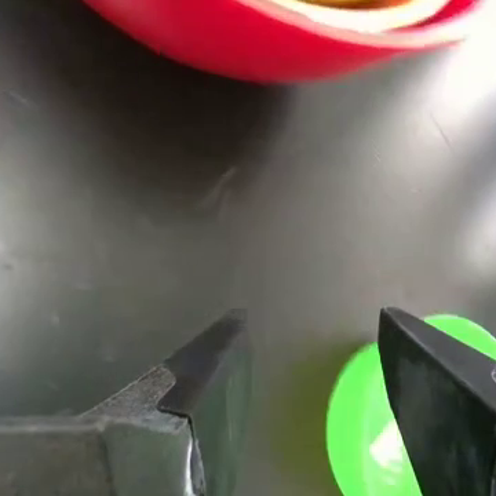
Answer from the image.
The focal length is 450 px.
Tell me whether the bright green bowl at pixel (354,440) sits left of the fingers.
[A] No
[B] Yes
A
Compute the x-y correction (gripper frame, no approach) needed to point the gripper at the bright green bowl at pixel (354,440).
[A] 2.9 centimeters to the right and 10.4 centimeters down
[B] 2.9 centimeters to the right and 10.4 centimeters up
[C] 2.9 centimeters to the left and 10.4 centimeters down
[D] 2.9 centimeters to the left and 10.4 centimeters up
A
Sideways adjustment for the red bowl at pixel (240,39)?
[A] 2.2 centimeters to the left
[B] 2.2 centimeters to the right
A
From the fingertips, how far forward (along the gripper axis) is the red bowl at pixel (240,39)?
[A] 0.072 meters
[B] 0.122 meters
A
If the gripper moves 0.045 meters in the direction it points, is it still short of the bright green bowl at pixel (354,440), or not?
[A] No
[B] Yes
B
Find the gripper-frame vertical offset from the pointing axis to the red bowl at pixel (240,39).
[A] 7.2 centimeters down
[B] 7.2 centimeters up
B
